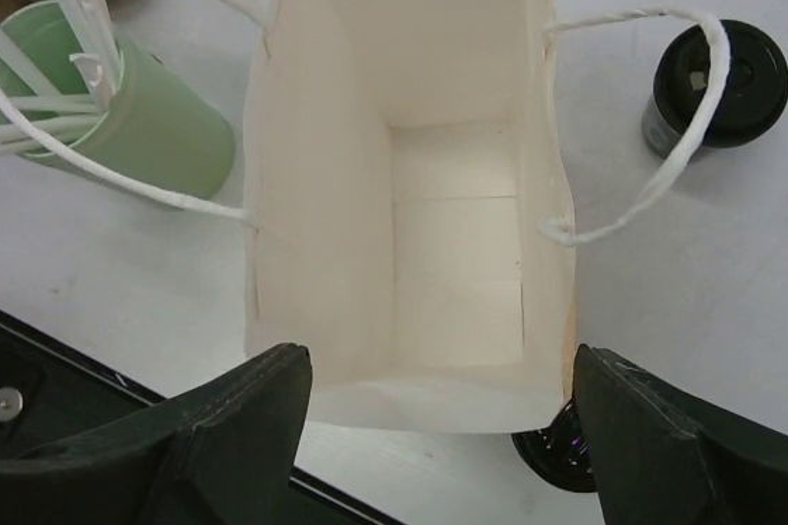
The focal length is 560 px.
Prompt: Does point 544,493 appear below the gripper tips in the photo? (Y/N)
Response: Y.

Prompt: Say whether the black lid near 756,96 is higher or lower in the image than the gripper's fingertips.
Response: The black lid near 756,96 is higher in the image.

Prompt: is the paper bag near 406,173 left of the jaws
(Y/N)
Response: Y

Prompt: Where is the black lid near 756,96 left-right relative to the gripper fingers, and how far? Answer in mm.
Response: 210 mm to the right, more or less.

